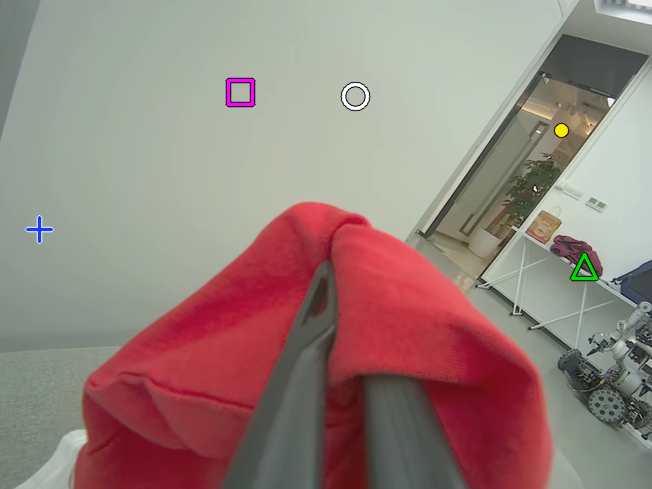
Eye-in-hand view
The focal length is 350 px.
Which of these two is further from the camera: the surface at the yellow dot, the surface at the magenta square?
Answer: The surface at the yellow dot
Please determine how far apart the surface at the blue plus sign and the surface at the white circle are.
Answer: 575 millimetres
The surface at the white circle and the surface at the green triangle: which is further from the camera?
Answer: The surface at the green triangle
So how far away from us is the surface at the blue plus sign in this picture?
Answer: 521 millimetres
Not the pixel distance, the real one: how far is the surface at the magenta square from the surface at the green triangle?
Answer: 3454 millimetres
